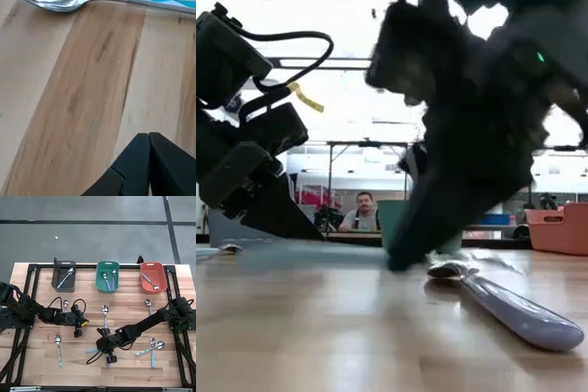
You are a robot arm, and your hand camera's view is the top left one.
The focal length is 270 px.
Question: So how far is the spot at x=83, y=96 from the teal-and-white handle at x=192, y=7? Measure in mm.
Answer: 89

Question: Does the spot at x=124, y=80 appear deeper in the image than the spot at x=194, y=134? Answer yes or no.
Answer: Yes

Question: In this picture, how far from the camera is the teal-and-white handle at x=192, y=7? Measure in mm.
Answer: 164

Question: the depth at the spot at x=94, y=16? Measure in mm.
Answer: 177

